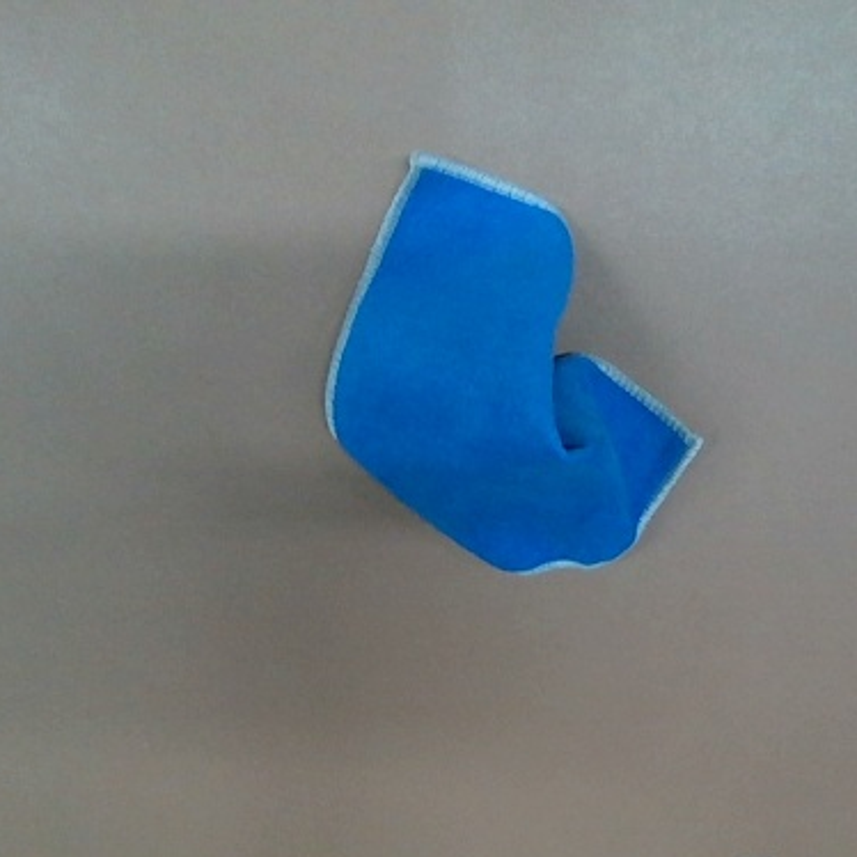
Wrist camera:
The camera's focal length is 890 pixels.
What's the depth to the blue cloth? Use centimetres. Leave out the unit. 38.5
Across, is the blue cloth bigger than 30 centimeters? no
